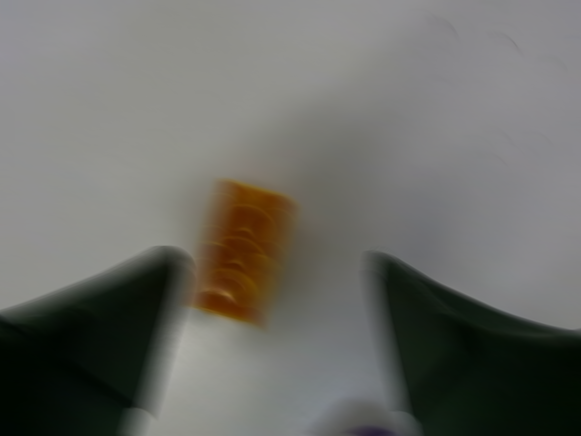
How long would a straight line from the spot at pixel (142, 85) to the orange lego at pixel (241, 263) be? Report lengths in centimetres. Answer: Around 11.0 centimetres.
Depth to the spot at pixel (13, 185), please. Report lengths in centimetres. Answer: Around 18.8 centimetres.
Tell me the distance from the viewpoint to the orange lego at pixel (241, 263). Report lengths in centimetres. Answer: Around 17.1 centimetres.
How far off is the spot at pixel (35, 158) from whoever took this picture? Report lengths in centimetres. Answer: Around 18.8 centimetres.
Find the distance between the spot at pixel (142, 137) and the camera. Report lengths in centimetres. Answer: Around 19.0 centimetres.
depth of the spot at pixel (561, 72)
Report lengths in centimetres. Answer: Around 19.8 centimetres.
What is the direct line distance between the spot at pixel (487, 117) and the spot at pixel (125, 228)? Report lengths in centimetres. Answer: Around 20.7 centimetres.
